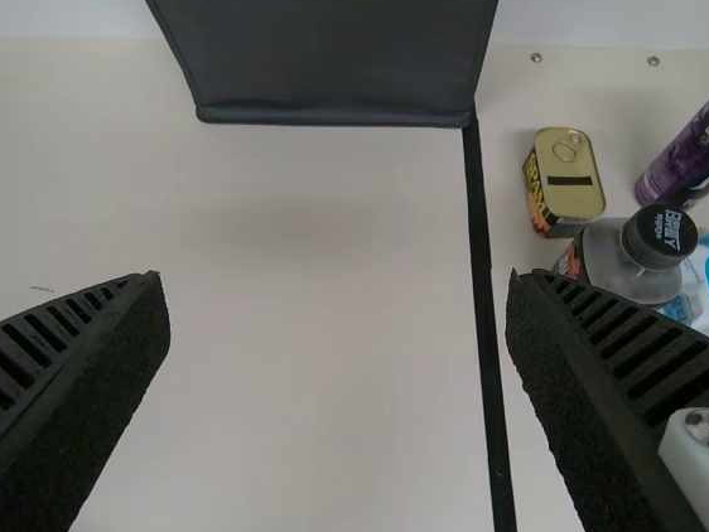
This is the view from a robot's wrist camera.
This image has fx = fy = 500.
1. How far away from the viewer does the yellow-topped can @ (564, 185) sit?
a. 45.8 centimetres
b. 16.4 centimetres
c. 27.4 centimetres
a.
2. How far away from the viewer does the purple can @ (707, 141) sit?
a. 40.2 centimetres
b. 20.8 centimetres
a.
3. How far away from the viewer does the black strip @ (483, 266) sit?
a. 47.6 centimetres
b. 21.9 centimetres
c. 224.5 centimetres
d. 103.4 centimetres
a.
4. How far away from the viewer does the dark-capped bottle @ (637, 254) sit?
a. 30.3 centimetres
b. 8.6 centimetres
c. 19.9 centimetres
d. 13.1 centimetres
a.
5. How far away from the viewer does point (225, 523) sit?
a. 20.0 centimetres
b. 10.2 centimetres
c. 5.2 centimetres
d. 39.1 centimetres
d.
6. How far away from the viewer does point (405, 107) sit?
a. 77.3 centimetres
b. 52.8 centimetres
b.
